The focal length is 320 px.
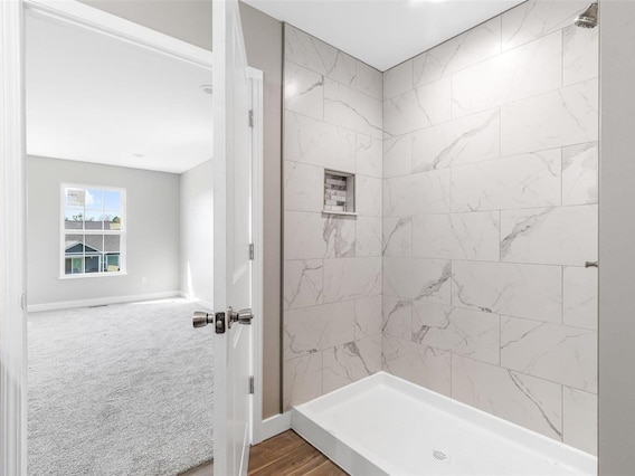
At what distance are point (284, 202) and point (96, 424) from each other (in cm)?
197

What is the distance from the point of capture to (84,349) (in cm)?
376

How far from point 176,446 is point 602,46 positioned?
2.51 meters

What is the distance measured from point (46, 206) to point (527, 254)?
6.99 meters

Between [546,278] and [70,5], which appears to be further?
[546,278]

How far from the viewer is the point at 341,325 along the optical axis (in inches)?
94.5

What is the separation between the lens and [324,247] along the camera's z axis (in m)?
2.30

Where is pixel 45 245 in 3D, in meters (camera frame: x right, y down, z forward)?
(-4.61, 0.12, 5.63)

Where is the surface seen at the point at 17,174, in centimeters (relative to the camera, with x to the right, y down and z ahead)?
(-116, -24, 129)

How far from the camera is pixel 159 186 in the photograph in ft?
21.7

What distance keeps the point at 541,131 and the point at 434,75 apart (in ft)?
2.96

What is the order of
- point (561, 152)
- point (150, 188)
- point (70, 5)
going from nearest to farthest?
point (70, 5) < point (561, 152) < point (150, 188)

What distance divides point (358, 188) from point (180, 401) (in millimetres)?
2171

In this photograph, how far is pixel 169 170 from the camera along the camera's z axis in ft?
21.6

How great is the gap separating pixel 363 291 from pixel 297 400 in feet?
3.04

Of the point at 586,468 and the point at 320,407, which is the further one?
the point at 320,407

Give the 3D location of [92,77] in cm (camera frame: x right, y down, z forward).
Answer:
(-201, -144, 294)

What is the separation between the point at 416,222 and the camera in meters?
2.40

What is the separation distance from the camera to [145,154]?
548cm

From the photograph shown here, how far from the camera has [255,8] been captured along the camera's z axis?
196 cm

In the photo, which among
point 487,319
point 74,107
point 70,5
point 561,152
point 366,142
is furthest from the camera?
point 74,107

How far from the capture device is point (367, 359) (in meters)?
2.56

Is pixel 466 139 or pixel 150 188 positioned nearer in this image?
pixel 466 139
